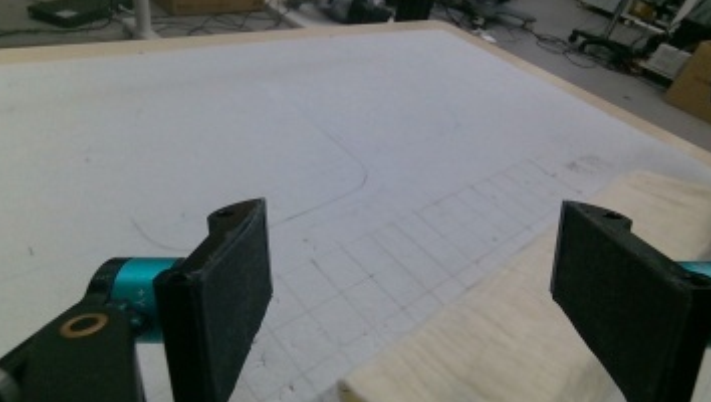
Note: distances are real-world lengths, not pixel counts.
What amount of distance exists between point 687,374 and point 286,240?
19.0cm

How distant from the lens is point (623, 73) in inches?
117.58

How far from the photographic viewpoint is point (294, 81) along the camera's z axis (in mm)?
382

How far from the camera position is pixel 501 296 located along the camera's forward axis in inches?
7.71

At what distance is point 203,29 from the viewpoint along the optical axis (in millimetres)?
2134

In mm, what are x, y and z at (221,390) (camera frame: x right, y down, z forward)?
(-23, 32, 74)

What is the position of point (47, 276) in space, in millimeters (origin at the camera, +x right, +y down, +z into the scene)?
(-132, 32, 190)

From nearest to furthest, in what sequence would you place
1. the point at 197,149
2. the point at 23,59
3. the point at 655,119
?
1. the point at 197,149
2. the point at 23,59
3. the point at 655,119

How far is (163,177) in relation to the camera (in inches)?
9.96

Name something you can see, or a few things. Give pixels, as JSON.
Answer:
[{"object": "cloth", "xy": [507, 358]}]

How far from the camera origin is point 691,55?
101.93 inches

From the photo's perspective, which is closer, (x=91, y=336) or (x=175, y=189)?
(x=91, y=336)

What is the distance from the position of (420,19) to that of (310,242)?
53.29 inches

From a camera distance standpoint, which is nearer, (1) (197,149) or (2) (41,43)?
(1) (197,149)

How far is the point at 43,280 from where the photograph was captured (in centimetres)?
18.8

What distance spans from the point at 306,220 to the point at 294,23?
2345mm

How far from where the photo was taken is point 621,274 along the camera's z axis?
3.04 inches

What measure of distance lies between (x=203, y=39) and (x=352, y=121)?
0.203 m
